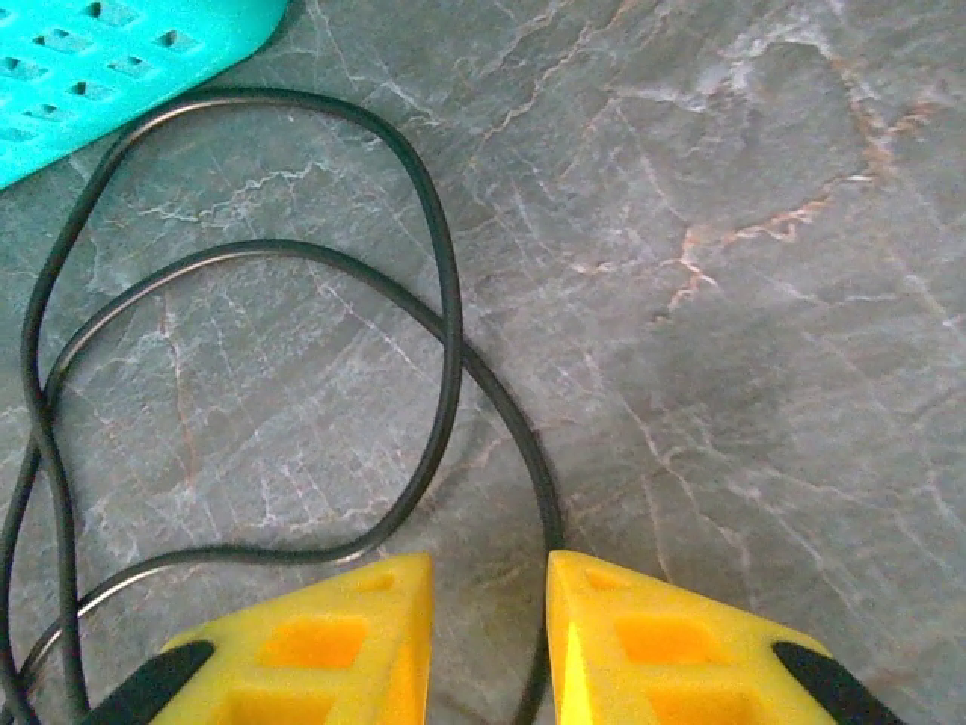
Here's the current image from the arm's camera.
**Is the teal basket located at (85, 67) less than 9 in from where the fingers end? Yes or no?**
Yes

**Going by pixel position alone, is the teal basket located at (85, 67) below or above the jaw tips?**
Above

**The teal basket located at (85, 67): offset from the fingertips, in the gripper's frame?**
2.8 in to the left, 2.9 in up, 1.8 in forward

